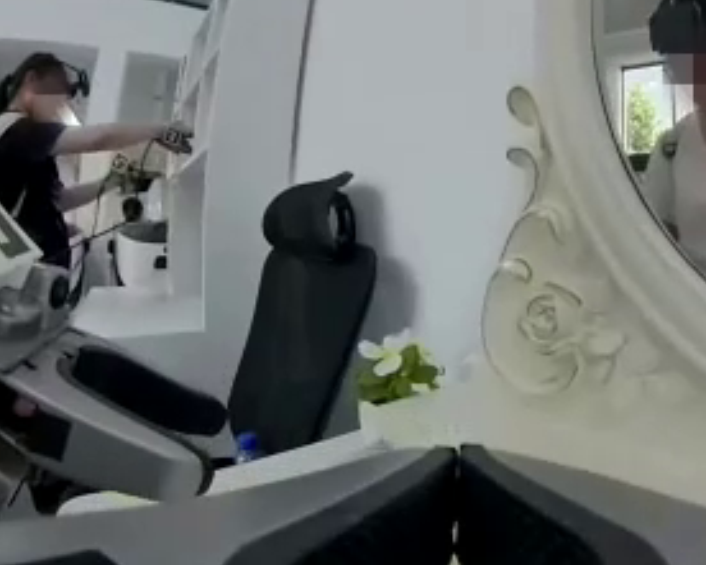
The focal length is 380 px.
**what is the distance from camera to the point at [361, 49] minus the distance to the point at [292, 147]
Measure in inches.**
-13.7

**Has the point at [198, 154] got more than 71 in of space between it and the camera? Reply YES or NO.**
NO.

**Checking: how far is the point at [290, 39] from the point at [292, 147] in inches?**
13.7

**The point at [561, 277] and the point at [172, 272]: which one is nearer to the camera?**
point at [561, 277]

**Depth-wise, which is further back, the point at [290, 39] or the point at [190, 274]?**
point at [190, 274]

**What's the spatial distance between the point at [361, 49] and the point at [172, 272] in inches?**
51.3

